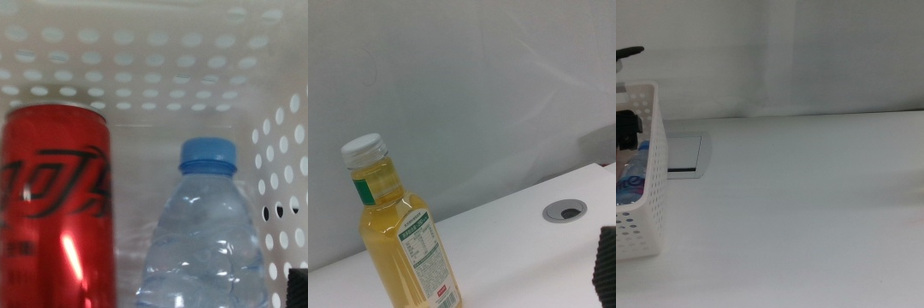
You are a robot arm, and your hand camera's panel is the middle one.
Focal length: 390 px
Q: How much farther forward along the tool axis is the upright yellow bottle @ <403, 244> than the fingertips, in mm? A rough figure will do. Digits only.
A: 198
Q: Does the upright yellow bottle @ <403, 244> lie on the left-hand or right-hand side of the gripper?
A: left
